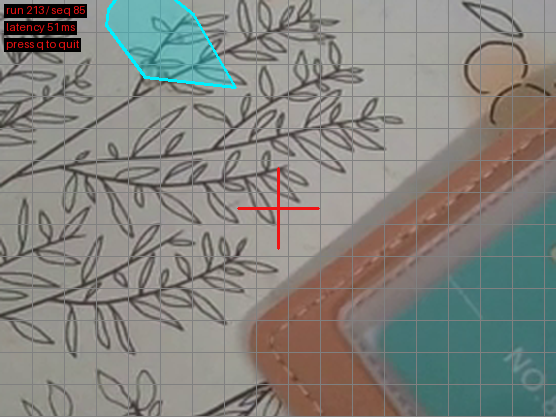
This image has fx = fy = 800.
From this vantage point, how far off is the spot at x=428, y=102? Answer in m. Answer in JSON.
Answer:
{"value_m": 0.118}
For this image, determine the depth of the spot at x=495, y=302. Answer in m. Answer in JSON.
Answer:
{"value_m": 0.103}
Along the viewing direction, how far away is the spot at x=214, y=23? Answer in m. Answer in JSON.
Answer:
{"value_m": 0.122}
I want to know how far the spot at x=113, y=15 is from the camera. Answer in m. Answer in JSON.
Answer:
{"value_m": 0.123}
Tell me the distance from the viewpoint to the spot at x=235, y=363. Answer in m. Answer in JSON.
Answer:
{"value_m": 0.108}
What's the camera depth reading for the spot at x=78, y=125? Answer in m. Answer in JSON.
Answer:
{"value_m": 0.118}
